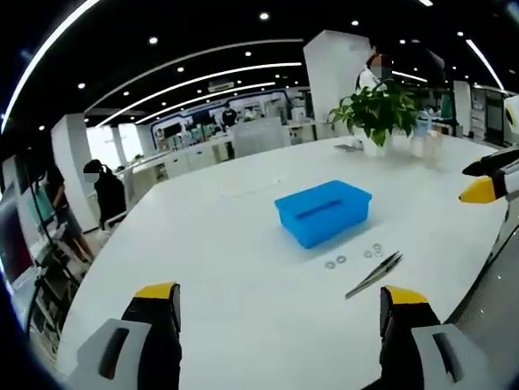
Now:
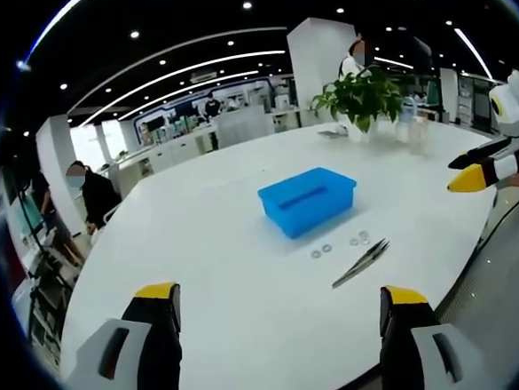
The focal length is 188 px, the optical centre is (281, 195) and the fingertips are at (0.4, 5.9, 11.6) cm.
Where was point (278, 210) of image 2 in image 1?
[294, 221]
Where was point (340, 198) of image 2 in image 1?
[355, 211]
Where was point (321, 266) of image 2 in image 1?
[335, 277]
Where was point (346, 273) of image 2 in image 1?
[359, 284]
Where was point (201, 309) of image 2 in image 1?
[208, 312]
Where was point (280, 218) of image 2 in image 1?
[296, 228]
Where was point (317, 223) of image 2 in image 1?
[331, 234]
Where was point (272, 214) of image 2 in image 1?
[288, 224]
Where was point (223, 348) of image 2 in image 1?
[228, 352]
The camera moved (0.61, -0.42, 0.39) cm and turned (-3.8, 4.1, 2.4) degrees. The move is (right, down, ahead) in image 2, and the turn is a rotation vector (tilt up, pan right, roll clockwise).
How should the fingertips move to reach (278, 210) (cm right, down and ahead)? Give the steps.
In image 1: (294, 221)
Lens distortion: small
Without the rotation = (294, 221) rotated by (3.8, -4.1, -2.4) degrees = (281, 208)
Parallax in x = 281 - 278 = 3 px, too small to triangulate
Depth by eye ≈ 31.2 cm
Right of the camera = (x - centre x) · depth / focal length = (278 - 281) · 31.2 / 188 = -0.5 cm
Down from the camera = (y - centre y) · depth / focal length = (210 - 195) · 31.2 / 188 = 2.5 cm
From the fingertips = (right, down, depth) - fingertips = (-0.5, 2.5, 31.2) - (0.4, 5.9, 11.6) = (-0.9, -3.4, 19.6) cm
Between the fingers? no
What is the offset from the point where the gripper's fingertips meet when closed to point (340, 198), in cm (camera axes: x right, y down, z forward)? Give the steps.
In image 1: (355, 211)
Lens distortion: small
Without the rotation = (355, 211) rotated by (3.8, -4.1, -2.4) degrees = (340, 196)
Parallax in y = 196 - 198 = -2 px, too small to triangulate
Depth by eye ≈ 34.2 cm
Right of the camera ≈ 11.0 cm
Down from the camera ≈ 0.5 cm
From the fingertips = (right, down, depth) - fingertips = (11.0, 0.5, 34.2) - (0.4, 5.9, 11.6) = (10.6, -5.4, 22.6) cm
Between the fingers? no
